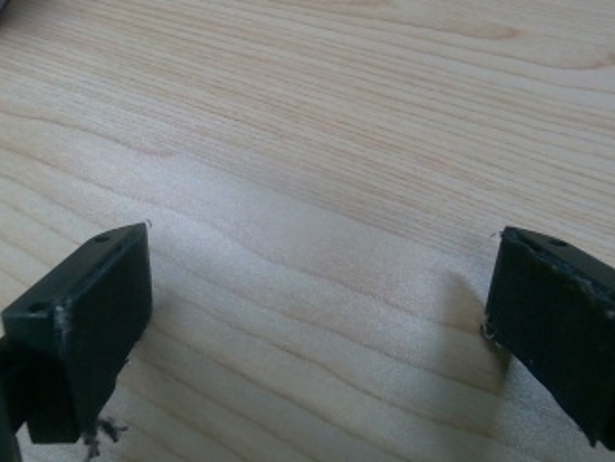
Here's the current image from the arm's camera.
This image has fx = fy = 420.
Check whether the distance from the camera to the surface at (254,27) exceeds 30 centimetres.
no

